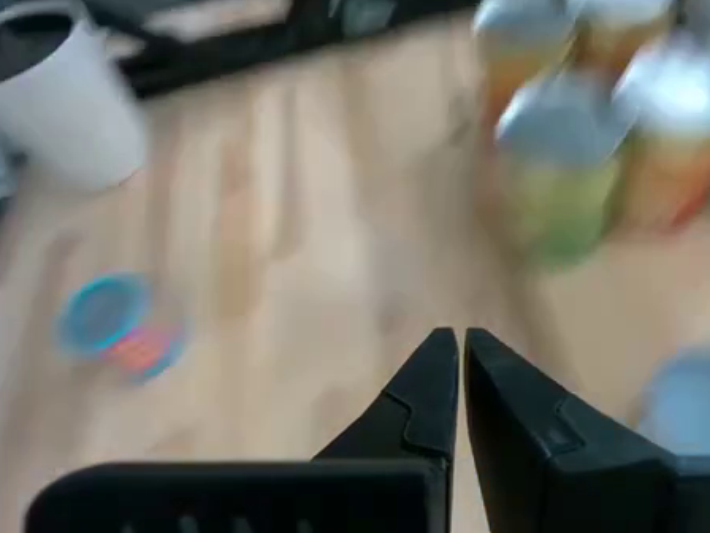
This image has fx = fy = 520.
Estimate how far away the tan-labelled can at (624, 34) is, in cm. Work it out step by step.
Physical size ≈ 5.5 cm
Opposite edges: (579, 34), (666, 34)
Size in pixels = 666 - 579 = 87 px
Depth = focal length · physical size / size in pixels = 520 · 5.5 / 87 = 32.9 cm
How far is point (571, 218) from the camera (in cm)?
29.8
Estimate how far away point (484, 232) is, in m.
0.433
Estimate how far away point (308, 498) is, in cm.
3.5
